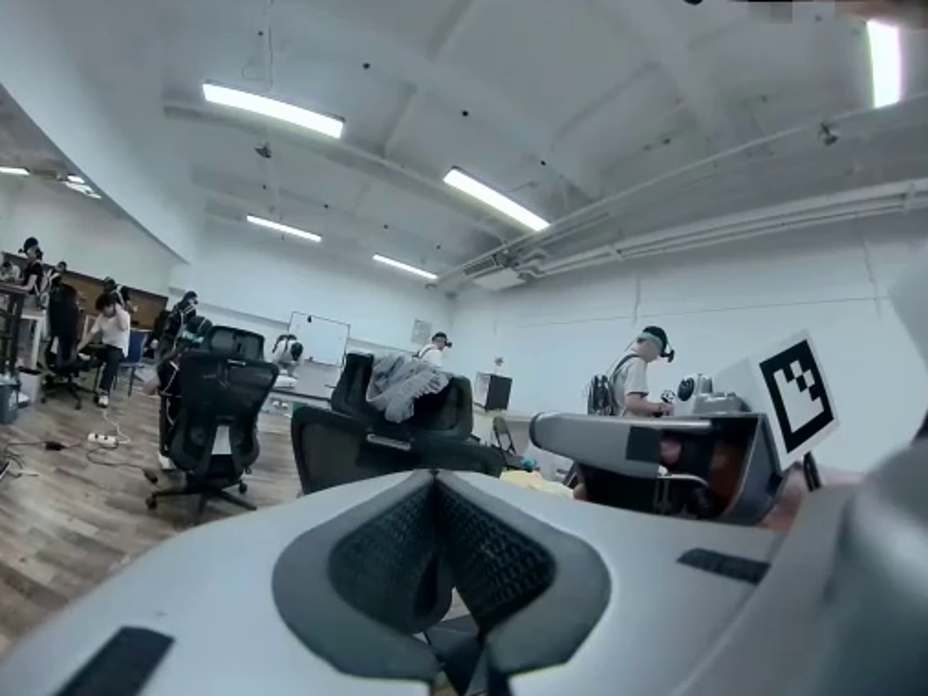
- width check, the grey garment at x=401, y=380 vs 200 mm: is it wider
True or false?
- false
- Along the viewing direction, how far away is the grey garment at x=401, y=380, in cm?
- Looks like 49.3 cm.
